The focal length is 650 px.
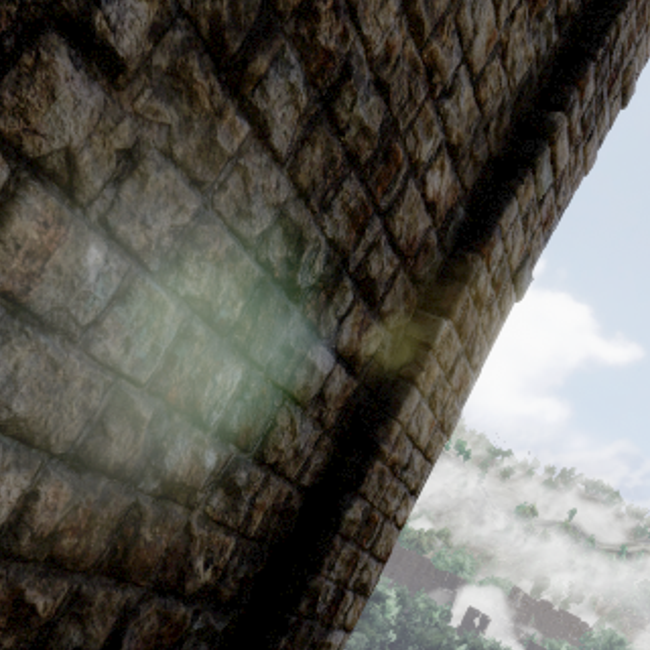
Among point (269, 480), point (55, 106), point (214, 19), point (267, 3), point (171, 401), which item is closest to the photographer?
point (55, 106)

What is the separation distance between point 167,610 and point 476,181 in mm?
4172

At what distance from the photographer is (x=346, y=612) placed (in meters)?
5.53

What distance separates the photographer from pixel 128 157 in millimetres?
2886

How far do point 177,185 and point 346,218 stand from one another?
1.45 m

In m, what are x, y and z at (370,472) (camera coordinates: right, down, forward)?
(0.37, 1.17, 5.10)

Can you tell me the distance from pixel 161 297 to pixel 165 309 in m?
0.07

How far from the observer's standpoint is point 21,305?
8.83 ft

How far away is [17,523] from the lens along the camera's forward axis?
298 cm

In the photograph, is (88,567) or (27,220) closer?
(27,220)

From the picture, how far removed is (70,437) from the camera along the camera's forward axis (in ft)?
10.1

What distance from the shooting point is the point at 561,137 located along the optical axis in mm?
6082

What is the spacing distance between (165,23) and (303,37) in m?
0.91

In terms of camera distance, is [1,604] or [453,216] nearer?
[1,604]

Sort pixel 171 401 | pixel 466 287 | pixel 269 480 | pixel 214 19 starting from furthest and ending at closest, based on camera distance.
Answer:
pixel 466 287 > pixel 269 480 > pixel 171 401 > pixel 214 19

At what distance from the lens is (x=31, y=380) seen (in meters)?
2.83

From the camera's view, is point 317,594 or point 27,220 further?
point 317,594

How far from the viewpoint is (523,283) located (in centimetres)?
659

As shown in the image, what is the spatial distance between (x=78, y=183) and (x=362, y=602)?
4517mm

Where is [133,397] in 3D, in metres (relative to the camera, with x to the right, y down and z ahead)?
(-0.96, 0.37, 3.31)

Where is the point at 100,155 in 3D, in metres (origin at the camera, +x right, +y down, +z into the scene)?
(-0.93, -0.70, 2.78)

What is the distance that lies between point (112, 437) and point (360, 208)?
2194 millimetres

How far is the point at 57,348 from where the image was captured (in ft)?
9.45
